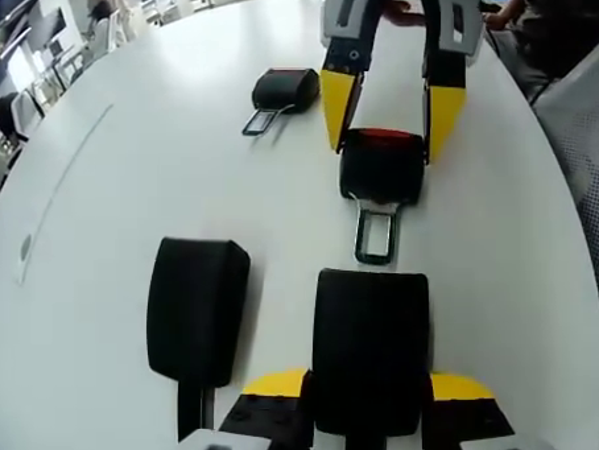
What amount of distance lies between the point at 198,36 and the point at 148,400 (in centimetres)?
51.2

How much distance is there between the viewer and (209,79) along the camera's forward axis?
27.5cm

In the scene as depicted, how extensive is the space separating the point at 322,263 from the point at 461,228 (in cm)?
8.4

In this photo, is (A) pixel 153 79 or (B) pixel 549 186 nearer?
(B) pixel 549 186

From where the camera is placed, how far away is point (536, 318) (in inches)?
4.25

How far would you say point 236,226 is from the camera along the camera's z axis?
0.550 ft

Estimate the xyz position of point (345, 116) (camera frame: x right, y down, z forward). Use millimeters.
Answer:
(24, -62, 151)

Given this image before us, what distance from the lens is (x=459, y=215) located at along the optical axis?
0.149 metres

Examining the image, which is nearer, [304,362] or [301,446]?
[301,446]

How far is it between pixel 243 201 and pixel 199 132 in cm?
9.5

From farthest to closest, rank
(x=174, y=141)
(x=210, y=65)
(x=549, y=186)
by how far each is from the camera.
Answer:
(x=210, y=65) → (x=174, y=141) → (x=549, y=186)

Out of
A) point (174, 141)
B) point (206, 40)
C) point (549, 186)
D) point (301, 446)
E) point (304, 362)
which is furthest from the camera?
point (206, 40)

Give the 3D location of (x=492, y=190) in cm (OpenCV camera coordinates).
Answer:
(12.8, -2.5, 15.4)

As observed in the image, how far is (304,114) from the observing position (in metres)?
0.214

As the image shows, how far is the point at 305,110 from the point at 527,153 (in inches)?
7.41

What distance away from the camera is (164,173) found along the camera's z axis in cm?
20.4

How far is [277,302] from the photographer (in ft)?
0.459

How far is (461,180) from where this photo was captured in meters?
0.162

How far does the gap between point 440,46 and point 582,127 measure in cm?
17.9

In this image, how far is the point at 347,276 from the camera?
0.371ft

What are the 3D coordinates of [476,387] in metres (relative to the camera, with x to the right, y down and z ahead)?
(0.059, 0.057, 0.070)

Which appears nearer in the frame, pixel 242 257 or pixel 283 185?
pixel 242 257

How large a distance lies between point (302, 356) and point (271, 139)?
0.494 ft
